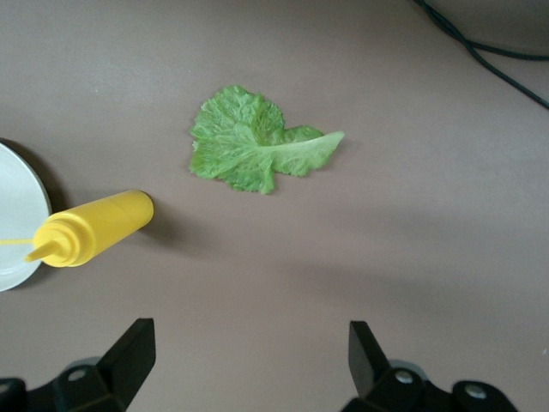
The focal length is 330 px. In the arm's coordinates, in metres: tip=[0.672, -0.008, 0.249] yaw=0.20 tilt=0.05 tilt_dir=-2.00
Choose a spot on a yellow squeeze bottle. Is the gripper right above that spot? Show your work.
Yellow squeeze bottle: at (75, 233)
Spot straight below the gripper: (271, 224)
Offset right in the picture ≈ -0.153 m
Offset up in the picture ≈ 0.025 m (measured parallel to the ground, though from here the point appears below the landing spot)
Picture right, in the arm's axes = (cos(yaw), sin(yaw)) = (cos(0.20), sin(0.20)) = (0.980, 0.199)
Picture up, in the arm's axes = (-sin(yaw), cos(yaw)) = (-0.199, 0.980)
Move = offset right × picture right + offset up × picture up = -0.153 × (0.980, 0.199) + 0.025 × (-0.199, 0.980) = (-0.155, -0.006) m
New position = tip + move = (0.672, -0.008) + (-0.155, -0.006) = (0.517, -0.014) m
Length of the move = √((-0.155)² + (-0.006)²) = 0.155 m
Lined up (within 0.02 m)? 0.155 ≥ 0.02, so no
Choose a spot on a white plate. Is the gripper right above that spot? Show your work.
White plate: at (23, 197)
Spot straight below the gripper: (271, 224)
Offset right in the picture ≈ -0.303 m
Offset up in the picture ≈ 0.038 m
Picture right, in the arm's axes = (cos(yaw), sin(yaw)) = (cos(0.20), sin(0.20)) = (0.980, 0.199)
Picture up, in the arm's axes = (-sin(yaw), cos(yaw)) = (-0.199, 0.980)
Move = offset right × picture right + offset up × picture up = -0.303 × (0.980, 0.199) + 0.038 × (-0.199, 0.980) = (-0.305, -0.023) m
New position = tip + move = (0.672, -0.008) + (-0.305, -0.023) = (0.367, -0.031) m
Length of the move = √((-0.305)² + (-0.023)²) = 0.306 m
Lined up (within 0.02 m)? 0.306 ≥ 0.02, so no
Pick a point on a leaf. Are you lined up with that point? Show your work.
Leaf: at (243, 143)
Spot straight below the gripper: (271, 224)
Offset right in the picture ≈ -0.029 m
Offset up in the picture ≈ 0.098 m
Picture right, in the arm's axes = (cos(yaw), sin(yaw)) = (cos(0.20), sin(0.20)) = (0.980, 0.199)
Picture up, in the arm's axes = (-sin(yaw), cos(yaw)) = (-0.199, 0.980)
Move = offset right × picture right + offset up × picture up = -0.029 × (0.980, 0.199) + 0.098 × (-0.199, 0.980) = (-0.048, 0.090) m
New position = tip + move = (0.672, -0.008) + (-0.048, 0.090) = (0.624, 0.082) m
Length of the move = √((-0.048)² + 0.090²) = 0.102 m
Lined up (within 0.02 m)? 0.102 ≥ 0.02, so no
